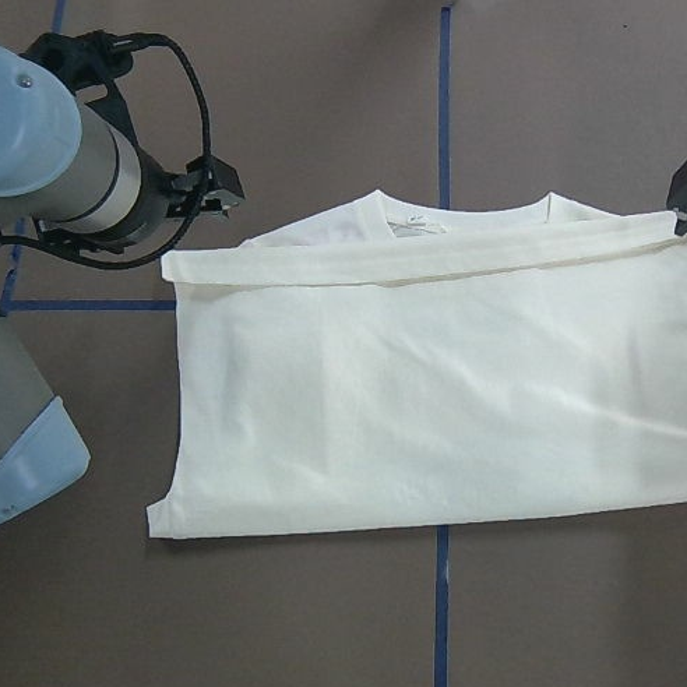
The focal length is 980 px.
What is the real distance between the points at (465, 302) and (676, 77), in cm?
33.3
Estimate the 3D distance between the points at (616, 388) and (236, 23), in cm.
56.1
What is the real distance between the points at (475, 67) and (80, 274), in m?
0.438
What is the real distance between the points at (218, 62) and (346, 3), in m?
0.150
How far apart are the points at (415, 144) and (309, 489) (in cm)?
37.4
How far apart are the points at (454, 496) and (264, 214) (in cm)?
34.0
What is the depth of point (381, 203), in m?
0.931
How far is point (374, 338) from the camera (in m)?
0.876
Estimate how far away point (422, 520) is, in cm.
81.7
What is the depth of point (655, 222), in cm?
91.3
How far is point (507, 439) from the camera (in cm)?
83.9
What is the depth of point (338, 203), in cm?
93.1
